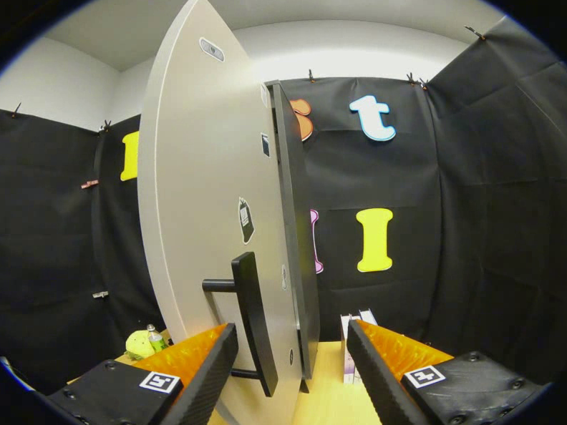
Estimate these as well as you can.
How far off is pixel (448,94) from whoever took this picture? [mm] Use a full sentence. Along the camera's viewing axis, pixel (448,94) is 713 millimetres out.
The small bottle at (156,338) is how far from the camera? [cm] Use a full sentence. From the viewpoint of this photo, the small bottle at (156,338) is 62.1 centimetres away.
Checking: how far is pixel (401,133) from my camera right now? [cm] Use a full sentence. The distance between the lens and pixel (401,133) is 87.4 centimetres.
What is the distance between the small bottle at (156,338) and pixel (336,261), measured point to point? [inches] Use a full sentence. Pixel (336,261) lies at a distance from the small bottle at (156,338) of about 30.6 inches.
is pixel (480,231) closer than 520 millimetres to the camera no
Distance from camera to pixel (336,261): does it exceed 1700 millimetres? no
